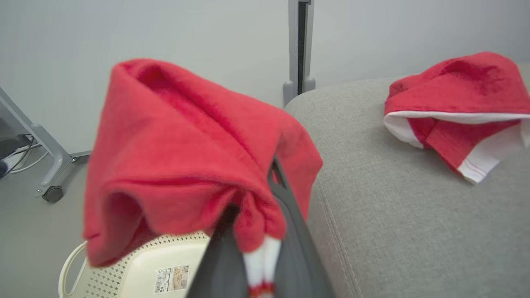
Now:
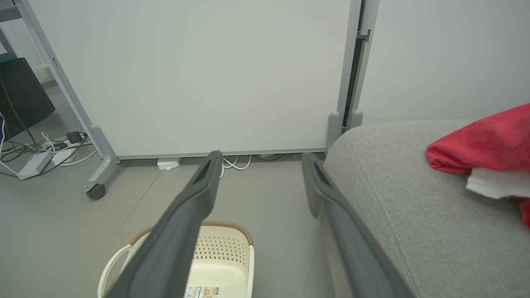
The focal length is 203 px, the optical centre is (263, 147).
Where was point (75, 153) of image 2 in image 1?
[25, 157]
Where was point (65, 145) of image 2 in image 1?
[12, 151]
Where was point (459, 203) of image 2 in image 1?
[379, 155]
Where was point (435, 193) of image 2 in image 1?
[359, 149]
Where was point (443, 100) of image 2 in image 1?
[390, 60]
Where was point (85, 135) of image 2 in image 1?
[32, 136]
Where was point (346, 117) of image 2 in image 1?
[301, 85]
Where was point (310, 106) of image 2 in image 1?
[262, 78]
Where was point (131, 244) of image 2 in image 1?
[88, 240]
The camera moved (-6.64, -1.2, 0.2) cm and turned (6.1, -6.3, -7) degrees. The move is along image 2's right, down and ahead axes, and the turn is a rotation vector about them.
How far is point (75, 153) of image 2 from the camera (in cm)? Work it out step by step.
Match in image 1: (25, 157)
Lens distortion: too large to triangulate
Estimated depth ≈ 107.6 cm
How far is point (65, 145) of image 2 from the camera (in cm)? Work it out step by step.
Match in image 1: (12, 151)
Lens distortion: too large to triangulate
Estimated depth ≈ 111.2 cm
